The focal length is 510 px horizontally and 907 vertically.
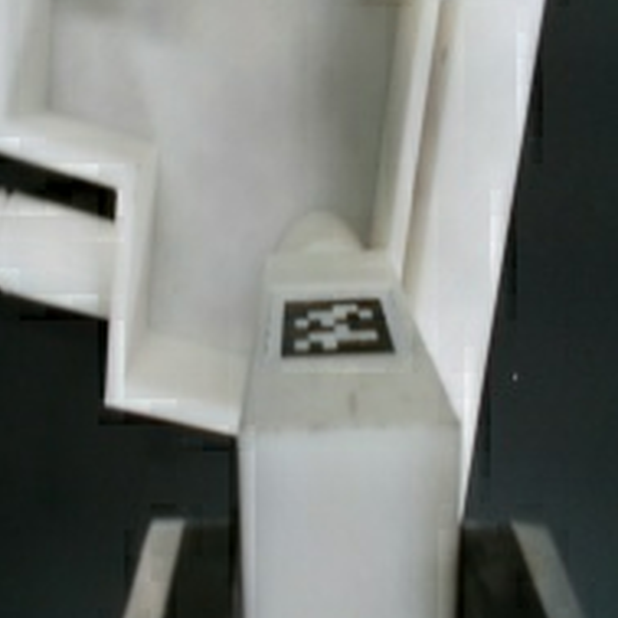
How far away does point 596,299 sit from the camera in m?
0.164

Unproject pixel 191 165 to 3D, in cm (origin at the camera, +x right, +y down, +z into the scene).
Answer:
(-3.4, -2.3, 14.9)

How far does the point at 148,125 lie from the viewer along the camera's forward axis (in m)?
0.147

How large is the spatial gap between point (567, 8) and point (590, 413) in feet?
0.241

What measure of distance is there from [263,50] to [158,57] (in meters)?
0.029

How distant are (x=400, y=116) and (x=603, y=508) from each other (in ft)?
0.359

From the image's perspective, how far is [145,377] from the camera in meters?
0.135

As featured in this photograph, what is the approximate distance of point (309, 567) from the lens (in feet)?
0.223

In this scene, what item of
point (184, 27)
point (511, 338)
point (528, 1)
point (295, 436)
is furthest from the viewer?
point (511, 338)

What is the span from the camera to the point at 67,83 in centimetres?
14.4

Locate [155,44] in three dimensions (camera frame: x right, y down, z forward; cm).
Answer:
(-4.3, -4.1, 14.3)

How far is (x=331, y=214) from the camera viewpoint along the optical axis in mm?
153

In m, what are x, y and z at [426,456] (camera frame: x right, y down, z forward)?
(0.015, 0.011, 0.067)

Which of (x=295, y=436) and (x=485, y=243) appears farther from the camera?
(x=485, y=243)

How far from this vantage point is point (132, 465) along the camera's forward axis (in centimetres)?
16.4

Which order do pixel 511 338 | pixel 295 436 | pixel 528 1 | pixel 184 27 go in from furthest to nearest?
pixel 511 338 > pixel 184 27 > pixel 528 1 > pixel 295 436

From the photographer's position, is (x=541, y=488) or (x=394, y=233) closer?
(x=394, y=233)

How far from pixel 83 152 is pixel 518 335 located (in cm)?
13.0

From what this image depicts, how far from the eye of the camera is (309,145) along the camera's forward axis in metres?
0.150

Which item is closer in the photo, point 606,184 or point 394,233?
point 394,233

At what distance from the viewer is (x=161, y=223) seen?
0.496 ft
